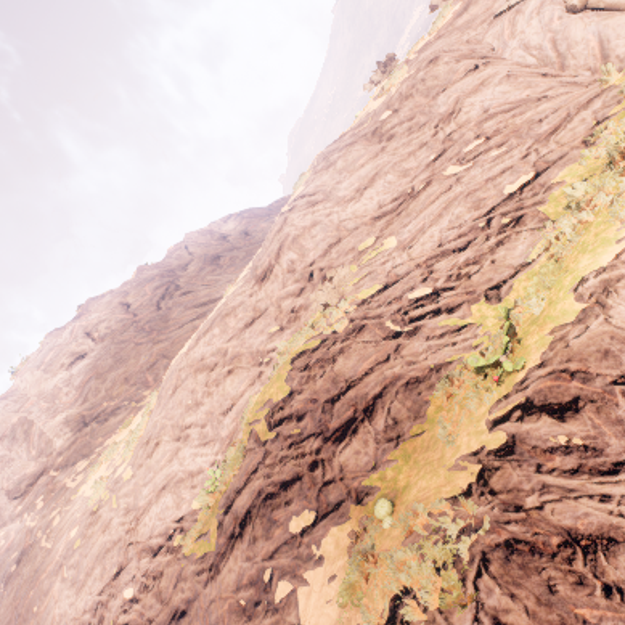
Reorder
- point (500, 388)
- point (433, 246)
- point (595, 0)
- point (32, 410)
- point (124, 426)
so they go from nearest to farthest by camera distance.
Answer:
point (500, 388)
point (433, 246)
point (595, 0)
point (124, 426)
point (32, 410)

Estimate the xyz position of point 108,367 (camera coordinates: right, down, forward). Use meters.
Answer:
(-12.44, 3.35, 30.78)

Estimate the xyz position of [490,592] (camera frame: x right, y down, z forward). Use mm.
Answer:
(1570, 2475, 4512)

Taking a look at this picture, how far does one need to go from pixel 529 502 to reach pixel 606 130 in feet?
21.1

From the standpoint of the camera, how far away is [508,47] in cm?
1312

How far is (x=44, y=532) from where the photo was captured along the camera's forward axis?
19101mm

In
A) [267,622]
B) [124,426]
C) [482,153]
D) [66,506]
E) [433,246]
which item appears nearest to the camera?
[267,622]

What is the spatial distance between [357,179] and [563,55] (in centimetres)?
533

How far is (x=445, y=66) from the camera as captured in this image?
1371cm

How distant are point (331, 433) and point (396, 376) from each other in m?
1.36

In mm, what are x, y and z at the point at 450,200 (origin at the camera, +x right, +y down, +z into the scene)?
(2717, -2210, 10342)

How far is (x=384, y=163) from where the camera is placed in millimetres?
13468

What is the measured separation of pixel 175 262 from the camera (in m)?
41.7

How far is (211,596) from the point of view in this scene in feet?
27.5

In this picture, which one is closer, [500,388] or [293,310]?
[500,388]

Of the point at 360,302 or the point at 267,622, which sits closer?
the point at 267,622

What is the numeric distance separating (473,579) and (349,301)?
6.14 m

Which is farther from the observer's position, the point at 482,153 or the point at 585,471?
the point at 482,153

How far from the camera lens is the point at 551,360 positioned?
540 centimetres

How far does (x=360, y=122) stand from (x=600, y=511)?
13852mm

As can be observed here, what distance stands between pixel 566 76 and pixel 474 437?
1008cm

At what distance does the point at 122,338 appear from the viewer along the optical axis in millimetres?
32722

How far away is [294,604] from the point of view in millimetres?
6730
